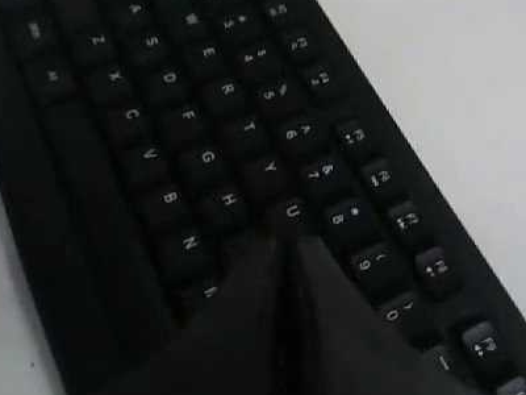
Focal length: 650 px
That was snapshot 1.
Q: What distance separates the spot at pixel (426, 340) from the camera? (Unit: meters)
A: 0.219 m
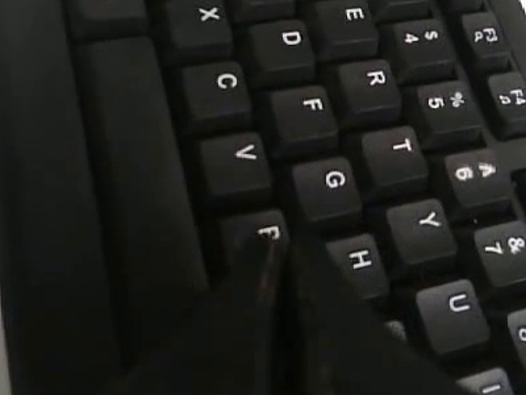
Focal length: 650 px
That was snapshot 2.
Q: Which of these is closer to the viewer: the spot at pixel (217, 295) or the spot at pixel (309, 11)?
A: The spot at pixel (217, 295)
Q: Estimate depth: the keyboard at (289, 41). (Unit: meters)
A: 0.158 m
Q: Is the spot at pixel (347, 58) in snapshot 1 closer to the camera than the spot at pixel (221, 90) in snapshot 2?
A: No
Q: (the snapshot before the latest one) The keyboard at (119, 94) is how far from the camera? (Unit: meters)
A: 0.249 m
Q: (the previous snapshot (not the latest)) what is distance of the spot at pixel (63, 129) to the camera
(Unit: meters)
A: 0.244 m
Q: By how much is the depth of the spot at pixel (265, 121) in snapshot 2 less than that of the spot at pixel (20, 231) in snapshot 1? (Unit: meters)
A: 0.085 m
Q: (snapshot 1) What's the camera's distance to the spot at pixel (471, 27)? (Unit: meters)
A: 0.294 m
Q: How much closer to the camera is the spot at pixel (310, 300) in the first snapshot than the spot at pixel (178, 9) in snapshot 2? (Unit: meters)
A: 0.062 m
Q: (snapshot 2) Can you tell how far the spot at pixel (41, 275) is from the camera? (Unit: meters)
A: 0.134 m
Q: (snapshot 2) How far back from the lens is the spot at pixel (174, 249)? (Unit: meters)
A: 0.136 m
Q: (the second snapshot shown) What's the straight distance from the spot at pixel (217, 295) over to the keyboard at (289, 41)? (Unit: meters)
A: 0.084 m
